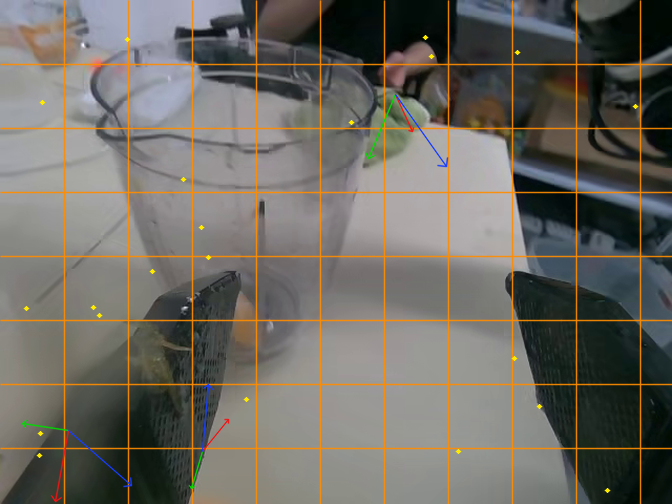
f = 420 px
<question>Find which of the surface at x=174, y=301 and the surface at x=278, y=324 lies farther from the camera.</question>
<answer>surface at x=278, y=324</answer>
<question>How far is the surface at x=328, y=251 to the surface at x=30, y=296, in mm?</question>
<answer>236</answer>
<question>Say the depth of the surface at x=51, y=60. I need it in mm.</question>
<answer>581</answer>
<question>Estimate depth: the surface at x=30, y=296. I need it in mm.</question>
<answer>303</answer>
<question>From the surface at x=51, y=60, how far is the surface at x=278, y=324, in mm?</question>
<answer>589</answer>
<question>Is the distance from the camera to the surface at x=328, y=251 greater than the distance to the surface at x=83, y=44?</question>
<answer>Nope</answer>
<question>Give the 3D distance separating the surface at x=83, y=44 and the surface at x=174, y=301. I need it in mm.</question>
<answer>763</answer>
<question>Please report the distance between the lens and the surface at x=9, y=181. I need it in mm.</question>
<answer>402</answer>
